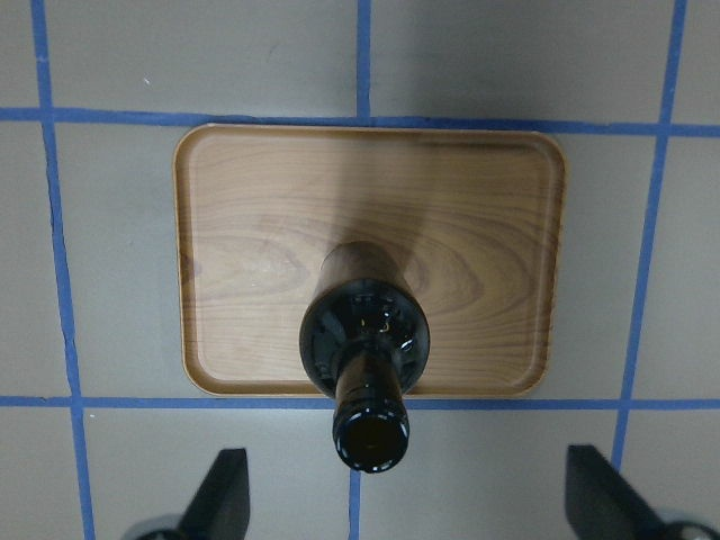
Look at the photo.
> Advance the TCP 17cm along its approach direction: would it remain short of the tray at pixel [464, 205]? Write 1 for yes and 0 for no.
1
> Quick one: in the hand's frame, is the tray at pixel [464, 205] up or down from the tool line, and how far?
up: 8.3cm
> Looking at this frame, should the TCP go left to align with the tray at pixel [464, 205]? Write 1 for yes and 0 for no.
0
